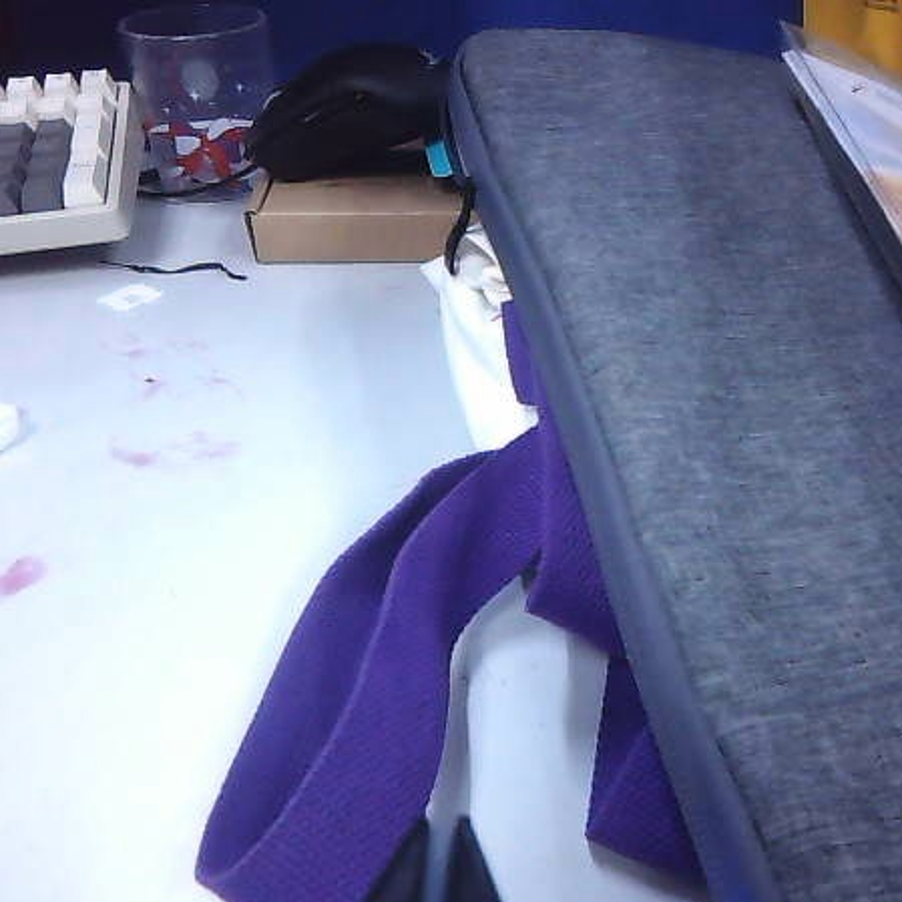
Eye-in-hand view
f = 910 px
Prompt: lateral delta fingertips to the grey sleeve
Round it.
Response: Right 7 cm.

